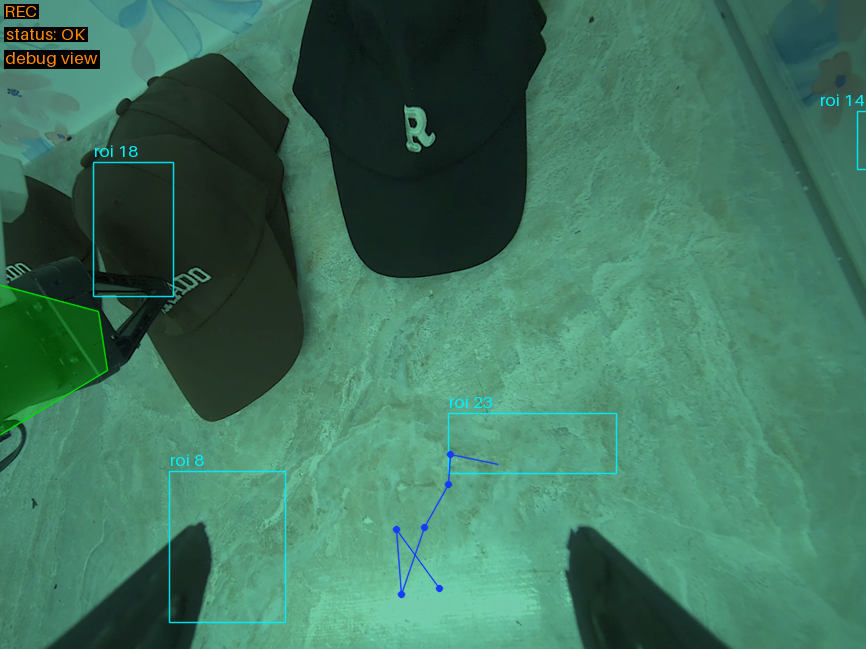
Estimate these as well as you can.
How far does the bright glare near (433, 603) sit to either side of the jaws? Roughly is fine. 32 millimetres right
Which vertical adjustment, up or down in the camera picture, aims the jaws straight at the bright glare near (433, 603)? down
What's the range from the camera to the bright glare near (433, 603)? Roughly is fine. 316 millimetres
